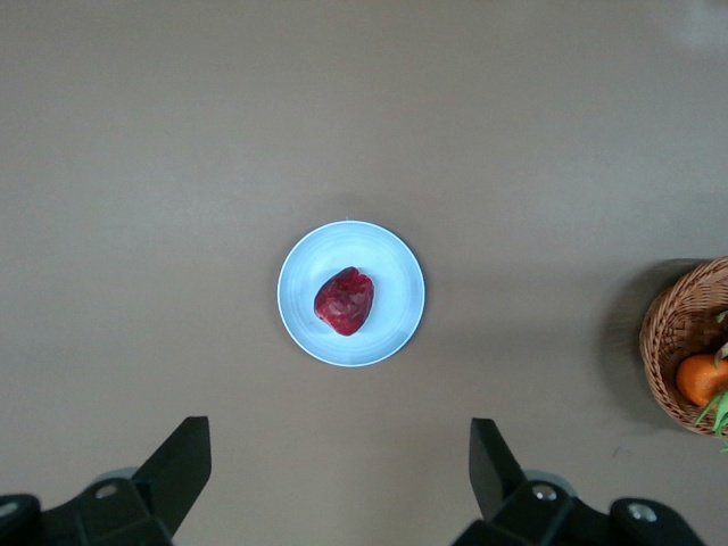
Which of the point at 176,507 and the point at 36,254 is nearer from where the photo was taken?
the point at 176,507

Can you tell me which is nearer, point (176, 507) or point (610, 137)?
point (176, 507)

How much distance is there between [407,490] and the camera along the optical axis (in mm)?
651

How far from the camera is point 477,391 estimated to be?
636 mm

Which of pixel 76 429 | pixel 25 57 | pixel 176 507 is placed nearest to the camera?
pixel 176 507

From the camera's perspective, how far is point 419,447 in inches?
25.37

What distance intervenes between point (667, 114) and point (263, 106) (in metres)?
0.550

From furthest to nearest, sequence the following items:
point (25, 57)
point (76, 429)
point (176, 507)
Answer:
point (76, 429) > point (25, 57) > point (176, 507)

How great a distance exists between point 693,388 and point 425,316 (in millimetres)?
369

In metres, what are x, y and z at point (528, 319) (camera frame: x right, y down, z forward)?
(0.228, 0.059, 0.625)

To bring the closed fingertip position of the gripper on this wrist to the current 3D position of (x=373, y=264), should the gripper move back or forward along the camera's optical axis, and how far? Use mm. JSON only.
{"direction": "forward", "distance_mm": 445}

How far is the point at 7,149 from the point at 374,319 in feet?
1.809

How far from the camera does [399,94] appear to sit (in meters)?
0.592

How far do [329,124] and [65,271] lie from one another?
422 mm

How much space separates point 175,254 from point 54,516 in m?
0.553

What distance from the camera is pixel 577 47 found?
58.7 cm

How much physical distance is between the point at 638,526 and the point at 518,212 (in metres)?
0.558

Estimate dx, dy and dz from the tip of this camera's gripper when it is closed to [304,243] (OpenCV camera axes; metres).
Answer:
(-0.074, -0.107, 0.425)

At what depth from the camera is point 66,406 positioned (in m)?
0.634

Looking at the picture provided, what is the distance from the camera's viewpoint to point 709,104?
59.6 centimetres

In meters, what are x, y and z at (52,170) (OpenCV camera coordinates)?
(-0.431, -0.148, 0.598)

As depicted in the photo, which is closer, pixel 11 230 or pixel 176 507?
pixel 176 507

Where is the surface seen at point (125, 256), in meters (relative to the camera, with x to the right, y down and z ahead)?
(-0.338, -0.030, 0.612)

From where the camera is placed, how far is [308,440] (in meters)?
0.642

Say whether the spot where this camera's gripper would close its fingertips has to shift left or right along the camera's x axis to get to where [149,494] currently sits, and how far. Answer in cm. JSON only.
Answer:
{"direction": "left", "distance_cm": 4.6}

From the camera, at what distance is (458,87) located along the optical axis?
1.940 ft

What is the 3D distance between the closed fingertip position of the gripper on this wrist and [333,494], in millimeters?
553
